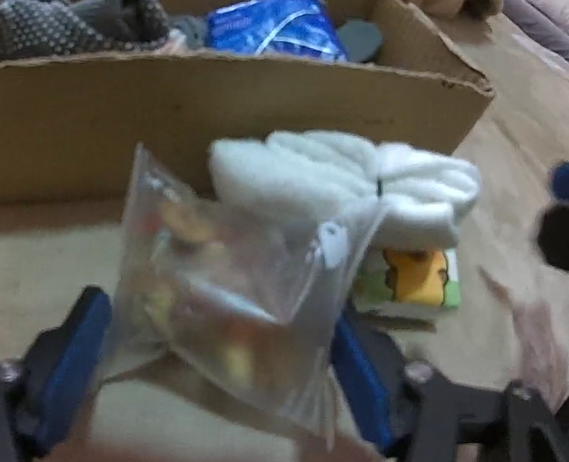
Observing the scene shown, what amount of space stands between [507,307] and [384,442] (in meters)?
0.162

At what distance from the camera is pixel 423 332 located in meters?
0.163

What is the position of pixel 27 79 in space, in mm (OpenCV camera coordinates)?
(-67, -40, 80)

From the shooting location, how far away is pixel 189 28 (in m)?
0.167

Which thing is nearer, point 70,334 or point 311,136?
point 70,334

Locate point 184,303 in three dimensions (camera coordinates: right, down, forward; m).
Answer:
(-0.024, 0.018, 0.092)

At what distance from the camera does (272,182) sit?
11.3 centimetres

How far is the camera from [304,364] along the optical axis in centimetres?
10.5

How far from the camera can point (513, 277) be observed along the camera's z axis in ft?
0.680

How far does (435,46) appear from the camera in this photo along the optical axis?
0.199 metres

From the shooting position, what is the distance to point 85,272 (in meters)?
0.121

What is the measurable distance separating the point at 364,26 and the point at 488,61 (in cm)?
36.0

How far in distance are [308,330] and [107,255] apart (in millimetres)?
75

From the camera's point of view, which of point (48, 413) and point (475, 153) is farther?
point (475, 153)

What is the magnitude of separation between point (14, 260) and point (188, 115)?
80 mm

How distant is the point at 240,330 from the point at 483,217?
19.4cm

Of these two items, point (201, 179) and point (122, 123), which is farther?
point (201, 179)

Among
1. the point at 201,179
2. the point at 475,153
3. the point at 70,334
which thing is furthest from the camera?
the point at 475,153

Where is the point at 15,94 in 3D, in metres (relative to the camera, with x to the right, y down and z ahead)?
(-0.073, -0.037, 0.082)

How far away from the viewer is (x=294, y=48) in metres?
0.157

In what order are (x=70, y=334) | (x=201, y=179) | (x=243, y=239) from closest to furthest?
1. (x=70, y=334)
2. (x=243, y=239)
3. (x=201, y=179)

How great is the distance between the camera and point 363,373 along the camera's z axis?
0.285 ft

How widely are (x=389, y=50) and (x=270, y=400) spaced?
220 mm
